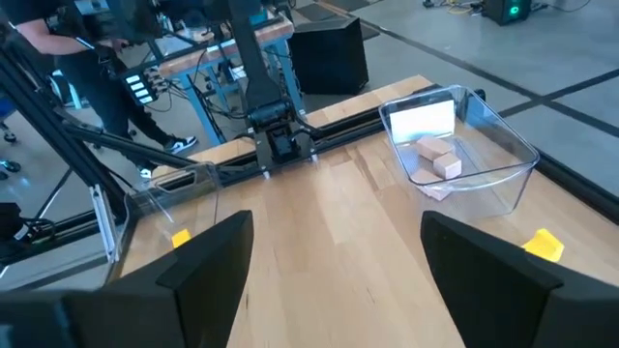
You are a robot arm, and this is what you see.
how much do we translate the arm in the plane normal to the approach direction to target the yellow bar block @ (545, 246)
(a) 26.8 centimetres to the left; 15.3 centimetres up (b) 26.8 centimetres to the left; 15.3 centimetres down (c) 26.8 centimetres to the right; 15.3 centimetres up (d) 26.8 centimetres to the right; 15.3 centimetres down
(d)
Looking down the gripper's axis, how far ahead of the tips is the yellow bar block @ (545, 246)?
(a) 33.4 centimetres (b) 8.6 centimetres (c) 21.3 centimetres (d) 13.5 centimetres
(c)
